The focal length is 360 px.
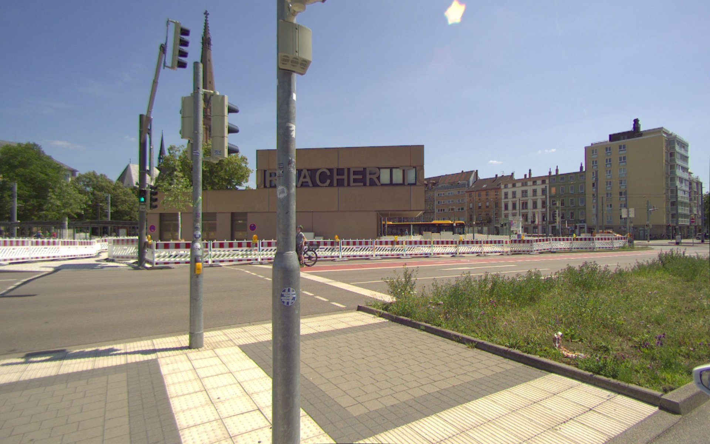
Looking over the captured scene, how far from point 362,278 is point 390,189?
16831mm

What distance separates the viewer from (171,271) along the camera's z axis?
38.1ft

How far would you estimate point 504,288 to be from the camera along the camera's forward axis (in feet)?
22.1

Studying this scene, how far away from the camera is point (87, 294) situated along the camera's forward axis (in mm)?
7749

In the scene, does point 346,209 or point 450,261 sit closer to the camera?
point 450,261

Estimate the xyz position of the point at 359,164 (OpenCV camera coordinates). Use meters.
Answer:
(0.12, -4.39, 27.40)

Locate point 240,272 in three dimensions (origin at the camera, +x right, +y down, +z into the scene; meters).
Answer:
(-3.83, 1.51, 11.91)

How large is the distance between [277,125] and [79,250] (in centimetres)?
2546

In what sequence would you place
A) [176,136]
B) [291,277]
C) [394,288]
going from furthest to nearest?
[291,277] → [394,288] → [176,136]

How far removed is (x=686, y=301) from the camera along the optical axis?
7.05 m

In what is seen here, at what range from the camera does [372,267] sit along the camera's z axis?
13.9m

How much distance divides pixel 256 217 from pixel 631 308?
25.2m

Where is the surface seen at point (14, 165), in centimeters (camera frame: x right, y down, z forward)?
(-7000, -1152, 7439)

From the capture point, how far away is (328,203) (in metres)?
27.6

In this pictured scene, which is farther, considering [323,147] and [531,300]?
[323,147]

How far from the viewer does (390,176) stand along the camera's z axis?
27.4 meters

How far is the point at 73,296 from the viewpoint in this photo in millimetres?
7591

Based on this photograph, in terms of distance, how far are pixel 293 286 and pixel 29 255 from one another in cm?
1608

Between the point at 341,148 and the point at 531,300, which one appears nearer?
the point at 531,300

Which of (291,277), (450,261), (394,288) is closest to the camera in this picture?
(394,288)

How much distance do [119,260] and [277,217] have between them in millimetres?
17831

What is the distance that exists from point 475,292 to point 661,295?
429 cm

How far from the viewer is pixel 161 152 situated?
75.3m
